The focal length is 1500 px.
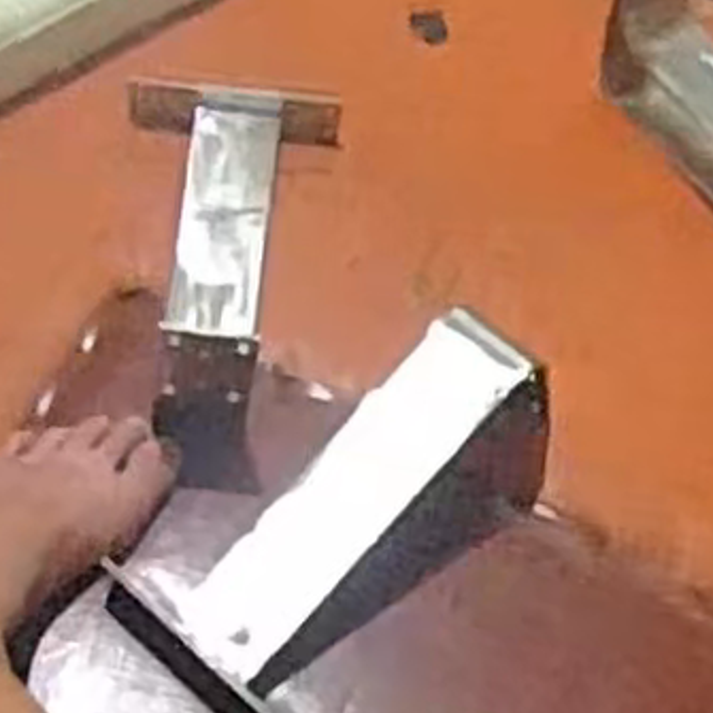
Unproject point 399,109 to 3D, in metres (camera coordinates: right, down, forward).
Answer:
(0.028, -0.171, 1.095)

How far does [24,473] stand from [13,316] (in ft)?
0.529

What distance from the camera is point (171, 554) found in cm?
85.6

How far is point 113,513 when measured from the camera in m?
0.847

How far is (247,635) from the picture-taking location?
2.718 feet

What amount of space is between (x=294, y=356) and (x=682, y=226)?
28.4 cm

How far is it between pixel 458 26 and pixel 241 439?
1.299 feet

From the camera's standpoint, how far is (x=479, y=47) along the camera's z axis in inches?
44.67

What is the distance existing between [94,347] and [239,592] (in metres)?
0.202

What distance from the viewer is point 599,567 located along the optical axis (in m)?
0.900

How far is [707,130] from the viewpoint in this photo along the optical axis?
1.084 m

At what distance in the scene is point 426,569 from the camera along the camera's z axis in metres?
0.891

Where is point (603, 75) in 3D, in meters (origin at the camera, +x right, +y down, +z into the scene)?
(0.171, -0.195, 1.120)

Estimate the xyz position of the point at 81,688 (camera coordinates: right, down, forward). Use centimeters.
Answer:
(-15.2, 18.3, 81.1)

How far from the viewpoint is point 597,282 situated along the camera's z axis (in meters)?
1.040

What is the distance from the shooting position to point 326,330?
0.988 metres

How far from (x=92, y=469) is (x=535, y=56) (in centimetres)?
48.1
